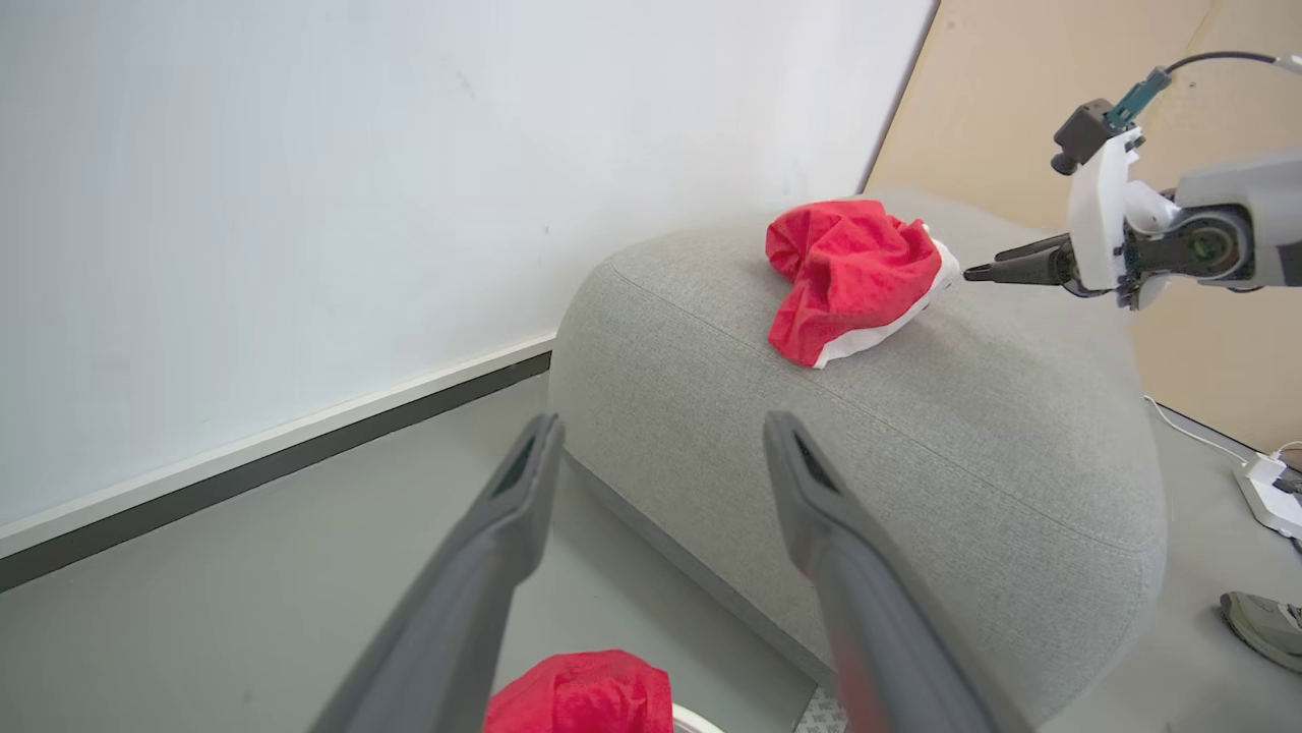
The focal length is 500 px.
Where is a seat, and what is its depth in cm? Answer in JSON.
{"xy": [966, 457], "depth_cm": 34.9}
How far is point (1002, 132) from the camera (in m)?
1.229
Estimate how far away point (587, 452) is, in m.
0.551
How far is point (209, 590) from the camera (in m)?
0.465
